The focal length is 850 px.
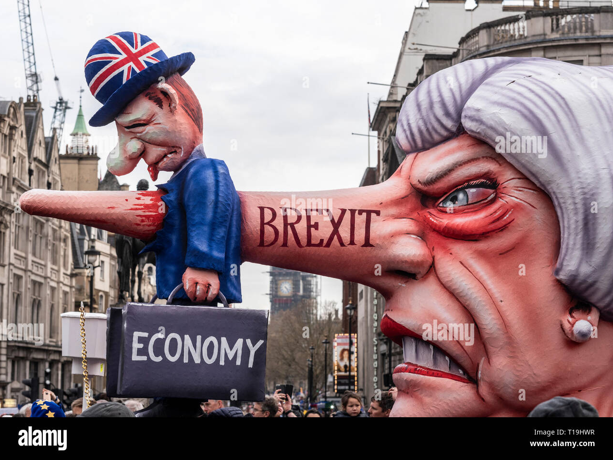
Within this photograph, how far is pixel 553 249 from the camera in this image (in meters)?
5.49

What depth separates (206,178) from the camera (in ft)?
17.9

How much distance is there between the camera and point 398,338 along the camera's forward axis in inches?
234

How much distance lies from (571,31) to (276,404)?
73.3ft

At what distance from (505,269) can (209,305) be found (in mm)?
1910

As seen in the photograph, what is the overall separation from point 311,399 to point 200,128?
43.2 metres

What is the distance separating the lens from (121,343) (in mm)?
5105

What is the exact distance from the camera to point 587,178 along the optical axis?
5.33 metres

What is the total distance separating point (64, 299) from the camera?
47625 millimetres

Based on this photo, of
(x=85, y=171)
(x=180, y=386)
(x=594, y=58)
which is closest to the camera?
(x=180, y=386)

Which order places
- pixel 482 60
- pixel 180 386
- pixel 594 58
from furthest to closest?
1. pixel 594 58
2. pixel 482 60
3. pixel 180 386

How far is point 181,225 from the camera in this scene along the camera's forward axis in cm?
548

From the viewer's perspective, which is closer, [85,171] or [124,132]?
[124,132]

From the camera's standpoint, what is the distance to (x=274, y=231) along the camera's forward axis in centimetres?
559

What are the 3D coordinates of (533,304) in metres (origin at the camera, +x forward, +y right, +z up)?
(5.44, 1.44, -0.47)

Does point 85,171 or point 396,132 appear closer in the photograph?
point 396,132

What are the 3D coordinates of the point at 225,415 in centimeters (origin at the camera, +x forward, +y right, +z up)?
(569, -54, -123)

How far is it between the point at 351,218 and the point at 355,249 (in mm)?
210

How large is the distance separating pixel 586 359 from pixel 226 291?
92.4 inches

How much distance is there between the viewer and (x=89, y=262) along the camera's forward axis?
20641 mm

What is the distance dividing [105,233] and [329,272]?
5695cm

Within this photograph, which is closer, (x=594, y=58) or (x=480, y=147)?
(x=480, y=147)
